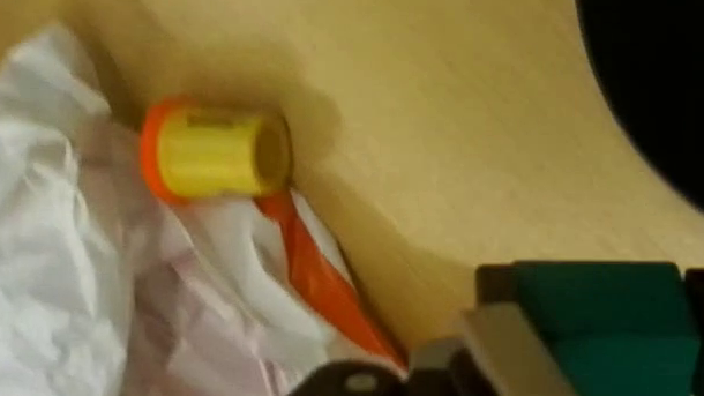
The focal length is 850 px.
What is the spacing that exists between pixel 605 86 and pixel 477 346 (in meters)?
0.15

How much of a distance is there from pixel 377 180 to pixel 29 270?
170 millimetres

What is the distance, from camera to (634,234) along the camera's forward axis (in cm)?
33.8

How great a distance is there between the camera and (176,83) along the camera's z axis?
0.45m

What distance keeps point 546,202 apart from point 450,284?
0.07 m

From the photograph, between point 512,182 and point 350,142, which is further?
point 350,142

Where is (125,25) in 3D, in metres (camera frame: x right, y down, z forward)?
(-0.116, -0.089, 0.455)

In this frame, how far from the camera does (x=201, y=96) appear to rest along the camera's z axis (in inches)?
17.50

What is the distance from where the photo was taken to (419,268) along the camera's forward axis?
1.341 feet

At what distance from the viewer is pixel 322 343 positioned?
0.40 m

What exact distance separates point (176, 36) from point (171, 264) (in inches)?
4.98

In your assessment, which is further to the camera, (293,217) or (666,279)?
(293,217)

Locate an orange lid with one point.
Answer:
(150, 152)

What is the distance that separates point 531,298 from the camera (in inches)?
6.13

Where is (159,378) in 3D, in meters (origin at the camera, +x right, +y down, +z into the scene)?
(-0.116, 0.110, 0.532)

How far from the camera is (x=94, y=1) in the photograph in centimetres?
46.1

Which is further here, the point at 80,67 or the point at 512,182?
the point at 80,67

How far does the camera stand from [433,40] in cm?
35.8
